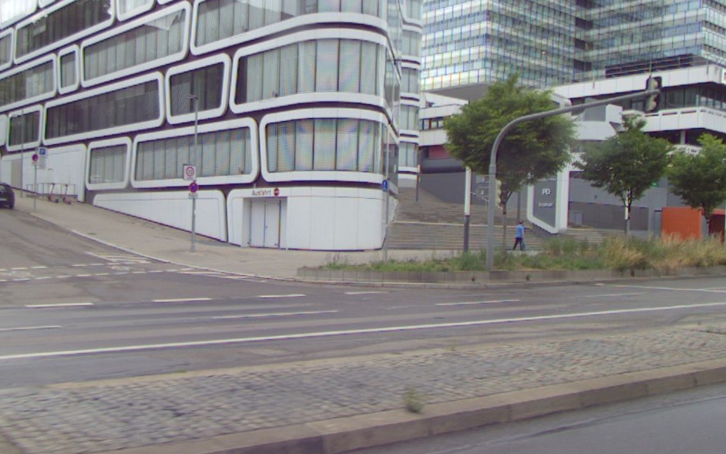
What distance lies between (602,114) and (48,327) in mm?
75236

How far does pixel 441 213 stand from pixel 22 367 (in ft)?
139

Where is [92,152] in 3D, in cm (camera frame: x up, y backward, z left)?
(505, -5050, 1871)

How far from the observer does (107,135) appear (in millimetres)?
48695

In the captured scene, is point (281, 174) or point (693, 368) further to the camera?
point (281, 174)

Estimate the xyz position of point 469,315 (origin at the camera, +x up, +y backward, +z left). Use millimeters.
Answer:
(-1530, -14180, -1856)

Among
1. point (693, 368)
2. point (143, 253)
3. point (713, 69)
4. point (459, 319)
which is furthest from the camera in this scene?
point (713, 69)

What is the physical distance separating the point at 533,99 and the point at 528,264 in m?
5.45

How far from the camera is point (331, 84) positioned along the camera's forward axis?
35527mm

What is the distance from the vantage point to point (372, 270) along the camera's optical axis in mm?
24079

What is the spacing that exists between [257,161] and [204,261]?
45.3ft

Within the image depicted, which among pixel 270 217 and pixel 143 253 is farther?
pixel 270 217

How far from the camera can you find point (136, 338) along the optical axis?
388 inches

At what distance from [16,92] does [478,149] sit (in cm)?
4614

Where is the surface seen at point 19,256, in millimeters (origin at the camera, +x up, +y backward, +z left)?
(-888, -22646, 10868)

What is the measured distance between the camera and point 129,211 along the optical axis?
45085 millimetres

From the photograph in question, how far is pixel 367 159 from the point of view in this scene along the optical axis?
36718mm

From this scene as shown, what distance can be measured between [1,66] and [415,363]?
2555 inches

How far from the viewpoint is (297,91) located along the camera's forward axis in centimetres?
3590

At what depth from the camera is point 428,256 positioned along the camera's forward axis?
26832mm

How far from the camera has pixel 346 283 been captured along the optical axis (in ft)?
69.8

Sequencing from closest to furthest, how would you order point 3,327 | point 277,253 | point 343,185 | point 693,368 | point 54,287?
point 693,368 < point 3,327 < point 54,287 < point 277,253 < point 343,185

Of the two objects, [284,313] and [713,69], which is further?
[713,69]
